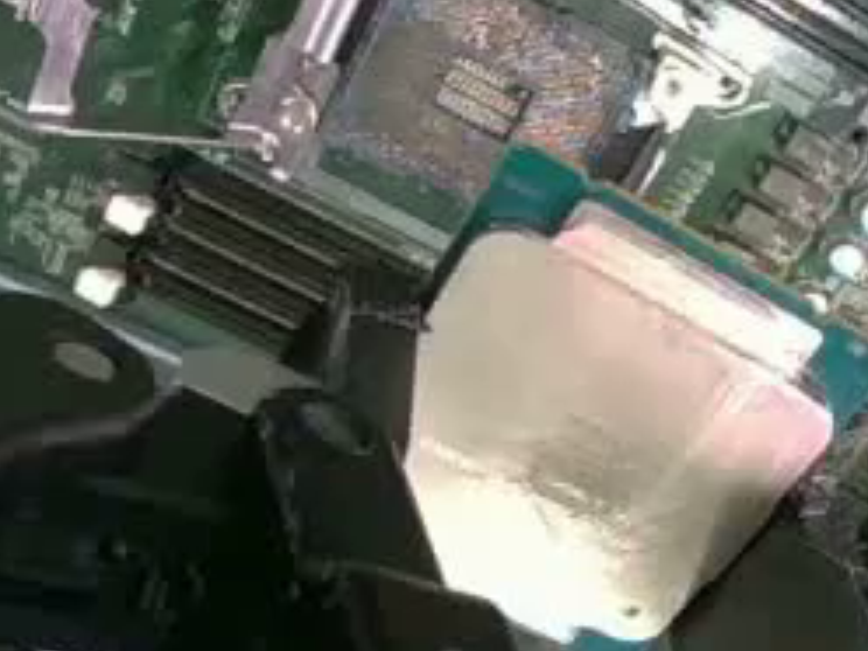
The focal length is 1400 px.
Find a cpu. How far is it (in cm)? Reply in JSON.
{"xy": [614, 439], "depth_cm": 14.3}
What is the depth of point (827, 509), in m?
0.372
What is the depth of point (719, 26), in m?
0.299
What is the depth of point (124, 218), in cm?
31.0
